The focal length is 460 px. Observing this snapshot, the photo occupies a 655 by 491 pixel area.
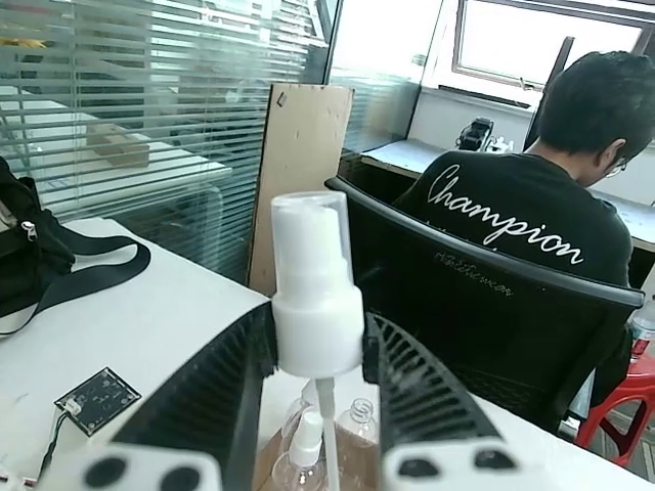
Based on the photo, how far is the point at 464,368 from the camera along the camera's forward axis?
0.831 m

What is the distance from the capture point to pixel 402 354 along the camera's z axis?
111mm

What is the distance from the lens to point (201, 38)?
1.045m

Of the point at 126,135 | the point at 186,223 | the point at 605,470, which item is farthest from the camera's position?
the point at 186,223

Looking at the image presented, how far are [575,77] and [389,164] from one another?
1002 millimetres

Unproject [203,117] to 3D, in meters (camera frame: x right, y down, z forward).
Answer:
(-0.332, -0.316, 1.133)

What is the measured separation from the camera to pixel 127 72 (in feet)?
3.009

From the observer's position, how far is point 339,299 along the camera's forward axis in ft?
0.414

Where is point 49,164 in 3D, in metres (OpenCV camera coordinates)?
(-0.530, -0.150, 0.848)

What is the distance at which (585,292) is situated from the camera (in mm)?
597

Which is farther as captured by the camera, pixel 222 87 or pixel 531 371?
pixel 222 87

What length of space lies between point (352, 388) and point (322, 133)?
3.208ft

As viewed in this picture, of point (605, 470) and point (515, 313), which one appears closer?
point (605, 470)

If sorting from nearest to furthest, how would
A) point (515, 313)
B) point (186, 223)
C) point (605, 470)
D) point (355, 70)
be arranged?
1. point (605, 470)
2. point (515, 313)
3. point (186, 223)
4. point (355, 70)

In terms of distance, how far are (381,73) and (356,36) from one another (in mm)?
262

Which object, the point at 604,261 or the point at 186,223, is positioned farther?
the point at 186,223

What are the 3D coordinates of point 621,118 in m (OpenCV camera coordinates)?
(0.491, -0.222, 0.804)

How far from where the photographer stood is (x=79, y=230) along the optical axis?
813mm

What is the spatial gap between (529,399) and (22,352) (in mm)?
763

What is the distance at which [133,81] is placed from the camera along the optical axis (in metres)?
0.935

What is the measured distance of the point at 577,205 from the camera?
31.46 inches

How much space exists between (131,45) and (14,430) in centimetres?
74.0

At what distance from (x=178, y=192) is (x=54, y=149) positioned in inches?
12.92
